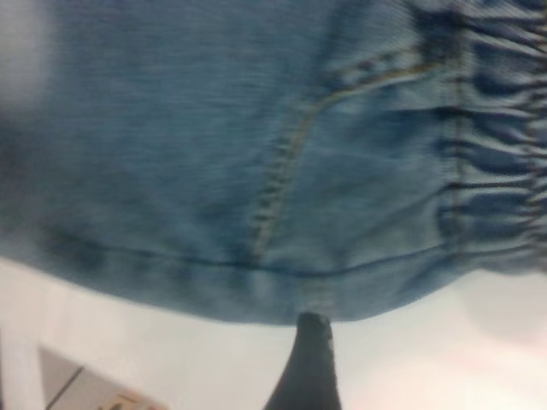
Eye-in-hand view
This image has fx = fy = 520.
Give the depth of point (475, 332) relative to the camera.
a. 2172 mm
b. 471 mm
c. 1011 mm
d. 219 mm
d
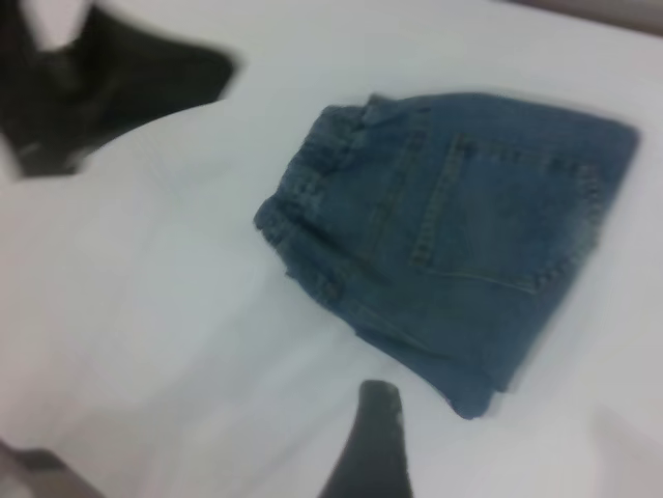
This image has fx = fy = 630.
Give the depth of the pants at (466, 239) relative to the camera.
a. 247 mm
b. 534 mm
b
